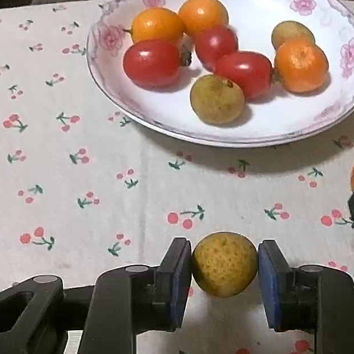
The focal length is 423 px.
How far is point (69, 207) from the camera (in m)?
0.217
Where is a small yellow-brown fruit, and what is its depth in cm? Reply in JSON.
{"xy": [224, 264], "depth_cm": 14.7}
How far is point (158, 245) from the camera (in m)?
0.209
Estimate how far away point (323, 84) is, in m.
0.273
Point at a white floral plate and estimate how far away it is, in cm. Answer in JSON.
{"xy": [353, 55], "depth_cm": 27.0}
